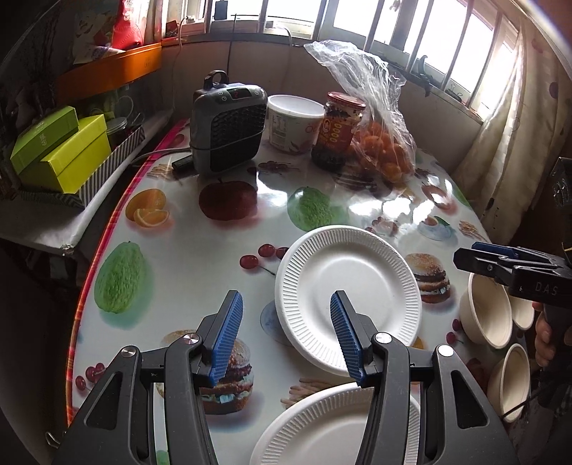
Compute the depth of pixel 259,344 in camera coordinates. Use mm. 190 mm
For the log: distance between pixel 384,236 and pixel 182,213? Use mm. 283 mm
Tell me the distance from the viewpoint to pixel 436,276. Use mm. 270 mm
Tell me which of pixel 384,236 and pixel 414,205 is more distant from the lens. Pixel 414,205
Kindly provide the distance between pixel 414,205 and pixel 289,269. Use mm. 297 mm
What's the distance to pixel 102,257 from the camera position? Use mm. 206 mm
